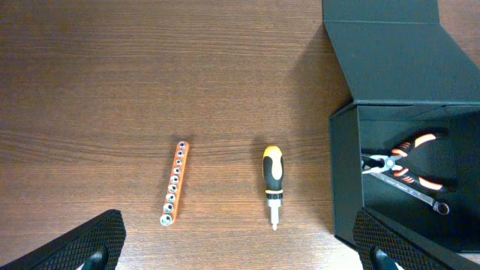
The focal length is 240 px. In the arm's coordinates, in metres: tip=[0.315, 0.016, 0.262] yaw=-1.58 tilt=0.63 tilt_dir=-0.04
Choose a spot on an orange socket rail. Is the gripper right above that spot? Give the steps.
Orange socket rail: at (177, 173)
Going straight down, the gripper lands at: (235, 188)
Gap right in the picture ≈ -0.084 m
Gap up in the picture ≈ 0.021 m
Picture right, in the arm's axes = (cos(yaw), sin(yaw)) = (cos(-1.58), sin(-1.58)) = (-0.009, -1.000)
Picture up, in the arm's axes = (-sin(yaw), cos(yaw)) = (1.000, -0.009)
Move = gap right × picture right + gap up × picture up = -0.084 × (-0.009, -1.000) + 0.021 × (1.000, -0.009) = (0.022, 0.084) m
New position = tip + move = (0.315, 0.016) + (0.022, 0.084) = (0.337, 0.100) m
Distance to move = √(0.022² + 0.084²) = 0.087 m
Lined up (within 0.02 m)? 0.087 ≥ 0.02, so no
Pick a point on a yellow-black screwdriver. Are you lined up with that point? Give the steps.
Yellow-black screwdriver: at (272, 154)
Going straight down, the gripper lands at: (235, 188)
Gap right in the picture ≈ 0.052 m
Gap up in the picture ≈ 0.050 m
Picture right, in the arm's axes = (cos(yaw), sin(yaw)) = (cos(-1.58), sin(-1.58)) = (-0.009, -1.000)
Picture up, in the arm's axes = (-sin(yaw), cos(yaw)) = (1.000, -0.009)
Move = gap right × picture right + gap up × picture up = 0.052 × (-0.009, -1.000) + 0.050 × (1.000, -0.009) = (0.050, -0.052) m
New position = tip + move = (0.315, 0.016) + (0.050, -0.052) = (0.365, -0.036) m
Distance to move = √(0.050² + (-0.052)²) = 0.072 m
Lined up (within 0.02 m)? 0.072 ≥ 0.02, so no
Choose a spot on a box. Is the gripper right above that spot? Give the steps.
Box: at (412, 75)
Going straight down, the gripper lands at: (235, 188)
Gap right in the picture ≈ 0.244 m
Gap up in the picture ≈ 0.159 m
Picture right, in the arm's axes = (cos(yaw), sin(yaw)) = (cos(-1.58), sin(-1.58)) = (-0.009, -1.000)
Picture up, in the arm's axes = (-sin(yaw), cos(yaw)) = (1.000, -0.009)
Move = gap right × picture right + gap up × picture up = 0.244 × (-0.009, -1.000) + 0.159 × (1.000, -0.009) = (0.157, -0.245) m
New position = tip + move = (0.315, 0.016) + (0.157, -0.245) = (0.472, -0.229) m
Distance to move = √(0.157² + (-0.245)²) = 0.291 m
Lined up (within 0.02 m)? 0.291 ≥ 0.02, so no
